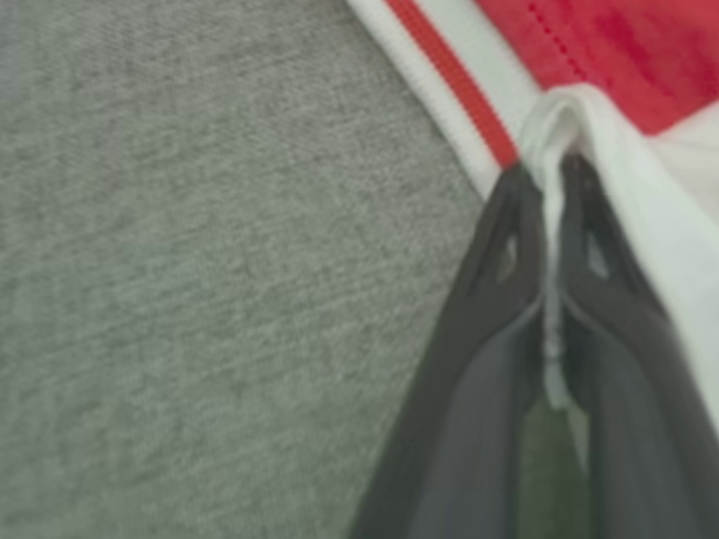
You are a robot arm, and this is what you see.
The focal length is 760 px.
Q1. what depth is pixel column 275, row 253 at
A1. around 10.2 centimetres

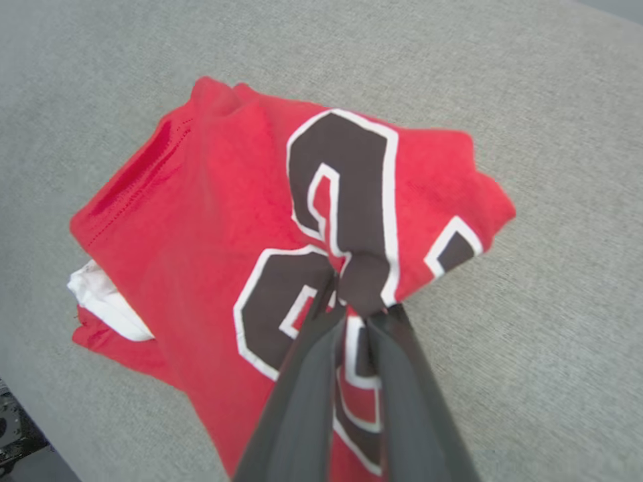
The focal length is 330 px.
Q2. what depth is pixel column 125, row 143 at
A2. around 25.6 centimetres

